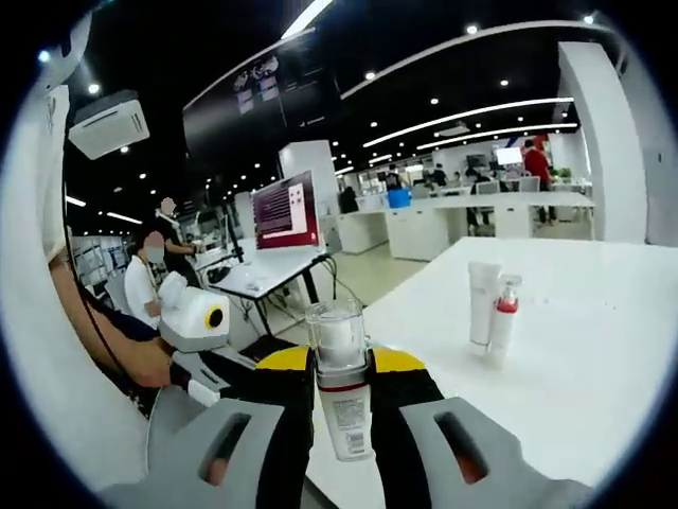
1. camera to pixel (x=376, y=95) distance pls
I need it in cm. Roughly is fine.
320cm
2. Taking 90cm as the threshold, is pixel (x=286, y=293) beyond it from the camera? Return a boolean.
true
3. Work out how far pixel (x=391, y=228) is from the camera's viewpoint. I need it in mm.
3093mm
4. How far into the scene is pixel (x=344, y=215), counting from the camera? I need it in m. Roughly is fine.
3.80m
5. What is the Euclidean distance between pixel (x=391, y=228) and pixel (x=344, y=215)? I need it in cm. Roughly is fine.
100cm
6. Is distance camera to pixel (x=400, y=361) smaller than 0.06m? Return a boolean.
false
